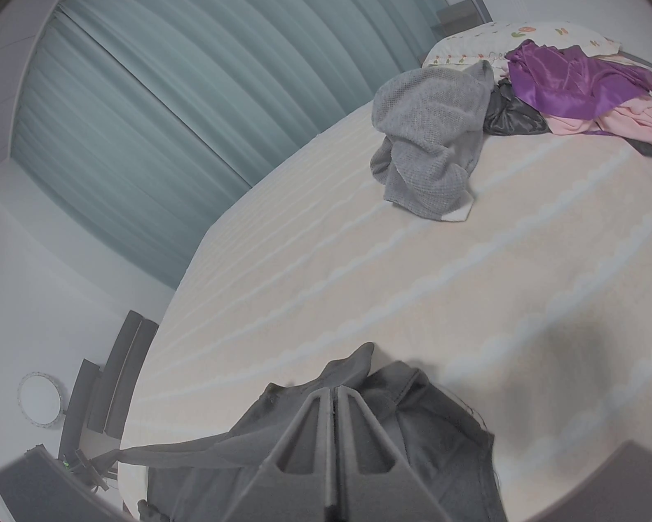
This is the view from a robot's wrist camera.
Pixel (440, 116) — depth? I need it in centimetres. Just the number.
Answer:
20
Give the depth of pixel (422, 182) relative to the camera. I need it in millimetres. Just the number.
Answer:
193
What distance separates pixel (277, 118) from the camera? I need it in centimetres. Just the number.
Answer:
113
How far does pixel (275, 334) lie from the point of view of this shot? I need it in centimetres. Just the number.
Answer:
27
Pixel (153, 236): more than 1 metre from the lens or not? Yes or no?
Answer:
Yes.
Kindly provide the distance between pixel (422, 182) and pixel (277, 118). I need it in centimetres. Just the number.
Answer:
127
